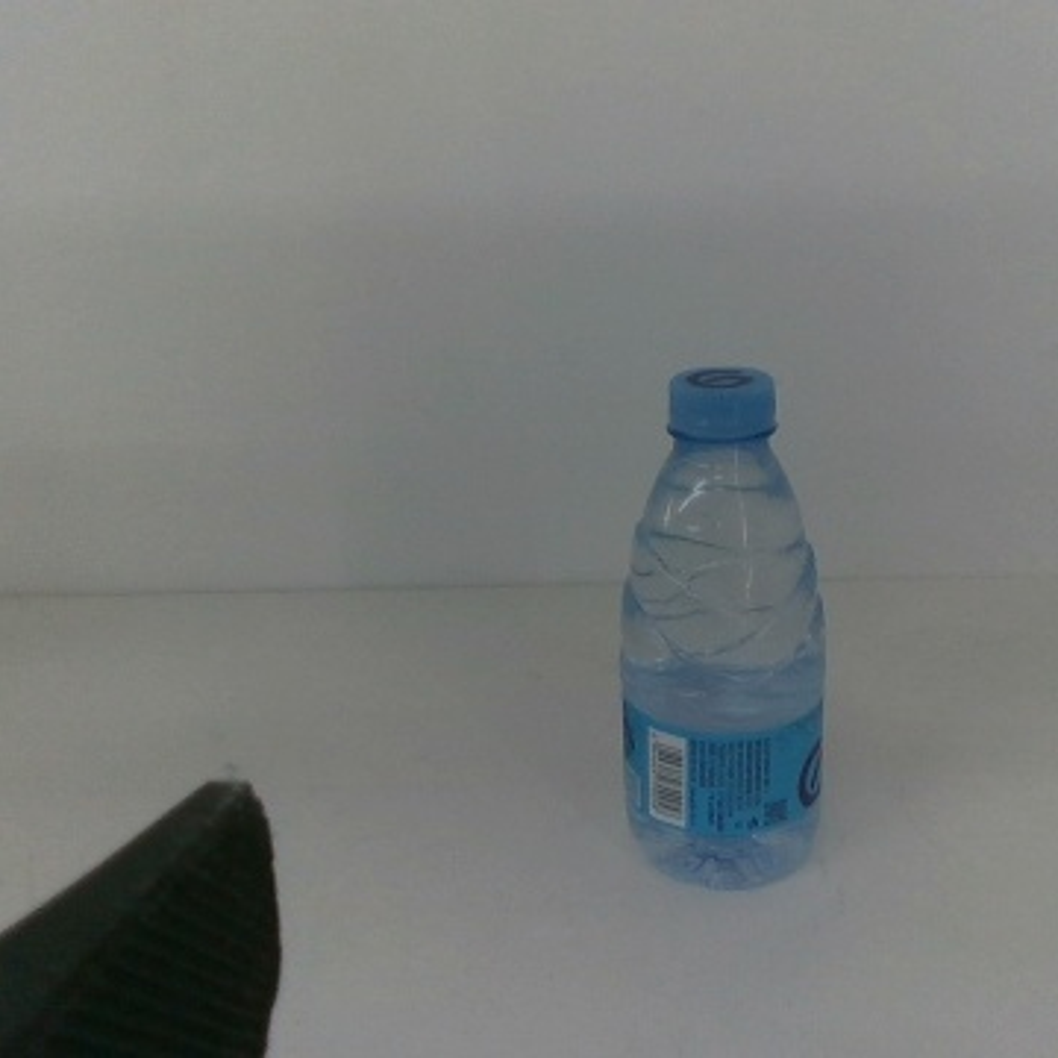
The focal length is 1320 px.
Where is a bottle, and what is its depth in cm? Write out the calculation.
Pixel: (721, 606)
Edges: (722, 368), (722, 889)
Size in pixels = 889 - 368 = 521 px
Real size: about 16.3 cm
Distance from the camera = focal length * real size / size in pixels = 1320 * 16.3 / 521 = 41.3 cm
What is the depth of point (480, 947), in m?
0.399
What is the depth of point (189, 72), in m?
0.553
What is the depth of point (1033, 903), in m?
0.411
